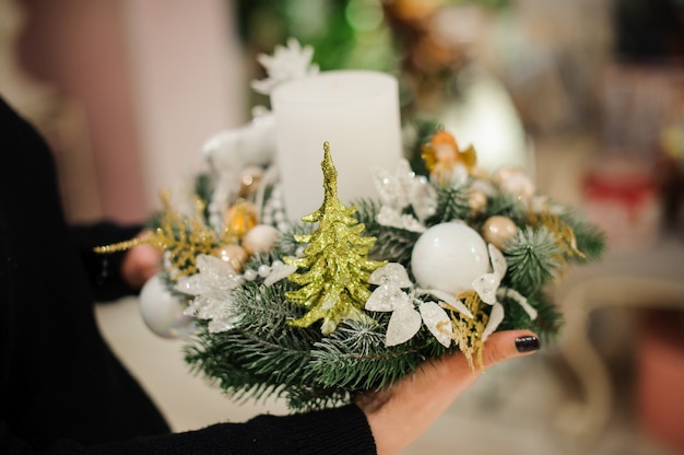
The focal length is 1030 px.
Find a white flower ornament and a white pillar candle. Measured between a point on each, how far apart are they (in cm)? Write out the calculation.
White flower ornament: pixel (495, 291), depth ~ 64.4 cm
White pillar candle: pixel (340, 126), depth ~ 68.4 cm
Difference in the image plane ~ 14.4 cm
Depth difference = 68.4 - 64.4 = 4.0 cm
Distance = sqrt(difference in the image plane**2 + depth difference**2) = sqrt(14.4**2 + 4.0**2) = 14.9 cm
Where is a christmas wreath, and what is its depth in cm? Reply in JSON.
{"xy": [357, 269], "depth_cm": 63.9}
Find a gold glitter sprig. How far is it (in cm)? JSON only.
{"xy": [175, 238], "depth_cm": 71.4}
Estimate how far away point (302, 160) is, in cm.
69.4
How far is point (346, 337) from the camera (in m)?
0.637
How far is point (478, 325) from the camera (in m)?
0.640
